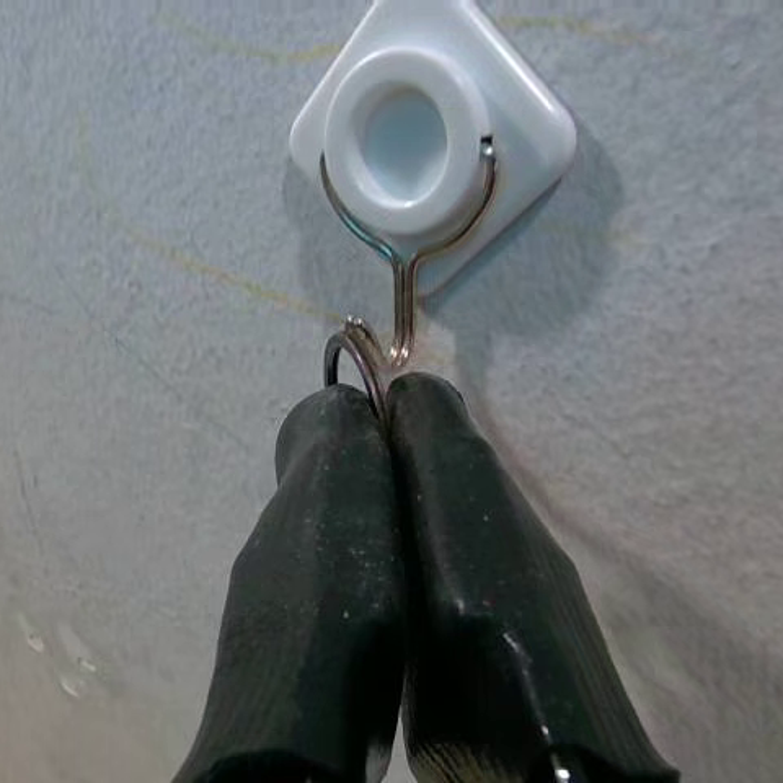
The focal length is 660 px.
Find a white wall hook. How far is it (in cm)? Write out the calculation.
Location: (434, 141)
Edges: (346, 44), (505, 226)
Apparent size = √((505 − 346)² + (226 − 44)²) = 242 px
Real size ≈ 4.0 cm
Distance from the camera = focal length × real size ÷ apparent size = 660 × 4.0 ÷ 242 = 10.9 cm
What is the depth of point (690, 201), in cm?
9.3
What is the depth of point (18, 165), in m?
0.17
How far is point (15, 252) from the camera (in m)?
0.18
